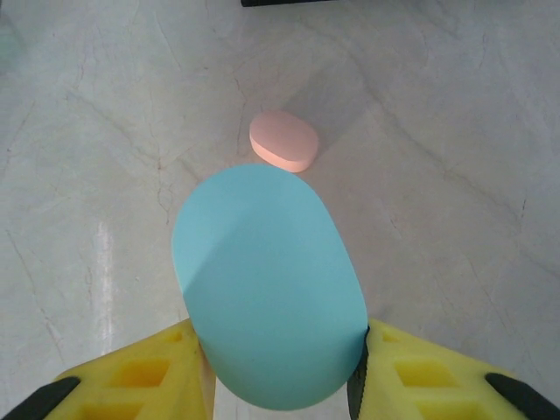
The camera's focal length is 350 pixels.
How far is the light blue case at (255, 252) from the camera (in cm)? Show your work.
True size ≈ 5.8 cm
Edges: (223, 171), (315, 402)
Size in the image = √((315 - 223)² + (402 - 171)²) = 249 px
Distance = focal length · true size / size in the image = 350 · 5.8 / 249 = 8.2 cm
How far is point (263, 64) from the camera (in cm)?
33.7
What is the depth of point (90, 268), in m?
0.26
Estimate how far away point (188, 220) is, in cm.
8.3
